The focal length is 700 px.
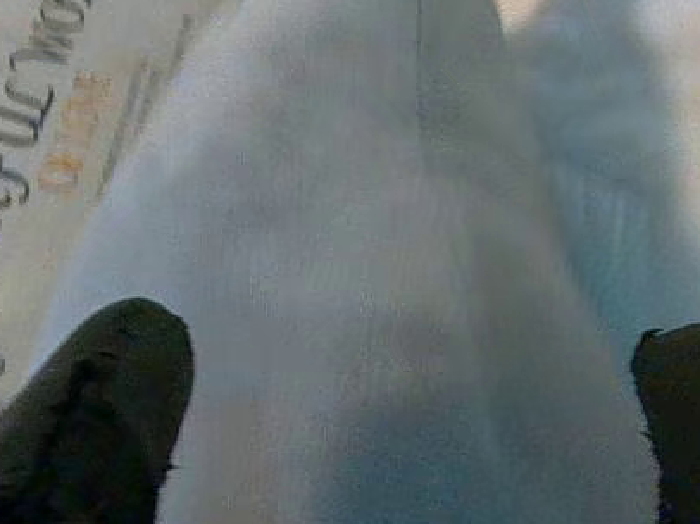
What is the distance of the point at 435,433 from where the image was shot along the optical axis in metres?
0.12

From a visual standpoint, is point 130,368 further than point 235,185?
No

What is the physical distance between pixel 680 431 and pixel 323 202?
0.337 feet

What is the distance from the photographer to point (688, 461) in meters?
0.09

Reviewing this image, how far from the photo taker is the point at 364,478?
0.12m

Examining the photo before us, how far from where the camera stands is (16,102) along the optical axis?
0.81 metres

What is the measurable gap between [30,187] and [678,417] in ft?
2.58

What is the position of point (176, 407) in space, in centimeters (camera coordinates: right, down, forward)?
(-2.3, 1.9, 9.1)

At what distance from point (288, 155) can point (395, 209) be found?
0.04 metres

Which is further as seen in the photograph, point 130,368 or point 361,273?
point 361,273

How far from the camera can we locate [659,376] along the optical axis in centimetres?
9.5

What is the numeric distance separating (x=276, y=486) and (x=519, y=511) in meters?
0.04

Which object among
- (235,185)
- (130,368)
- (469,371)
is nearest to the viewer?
(130,368)

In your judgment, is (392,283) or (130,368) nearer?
(130,368)

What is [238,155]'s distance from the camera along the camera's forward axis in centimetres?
18.8

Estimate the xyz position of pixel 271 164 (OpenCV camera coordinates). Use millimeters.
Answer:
(-20, -25, 183)

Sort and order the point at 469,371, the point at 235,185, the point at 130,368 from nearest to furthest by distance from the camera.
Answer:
1. the point at 130,368
2. the point at 469,371
3. the point at 235,185

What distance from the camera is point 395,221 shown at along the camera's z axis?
162mm

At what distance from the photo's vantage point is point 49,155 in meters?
0.79

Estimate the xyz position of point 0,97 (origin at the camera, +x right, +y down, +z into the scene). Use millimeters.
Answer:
(-404, -190, 812)

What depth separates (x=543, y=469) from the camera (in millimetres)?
123

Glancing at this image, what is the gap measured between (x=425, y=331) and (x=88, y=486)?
0.265 feet

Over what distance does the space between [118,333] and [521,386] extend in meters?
0.08
